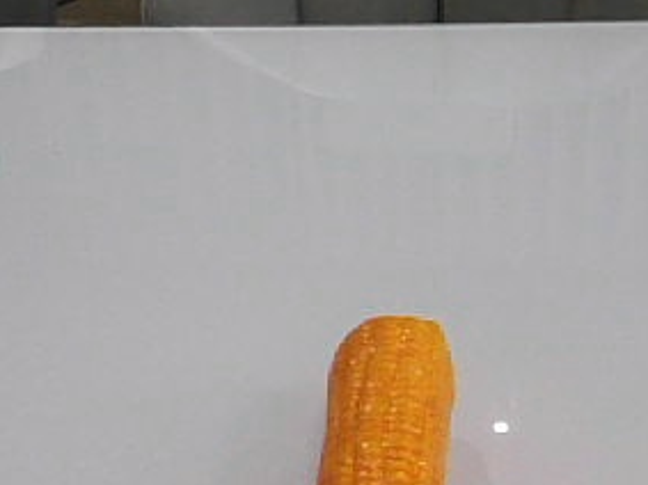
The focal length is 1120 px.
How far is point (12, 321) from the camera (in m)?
0.492
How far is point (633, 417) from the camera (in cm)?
42.0
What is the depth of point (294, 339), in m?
0.474
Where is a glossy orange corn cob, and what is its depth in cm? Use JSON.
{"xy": [390, 447], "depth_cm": 34.1}
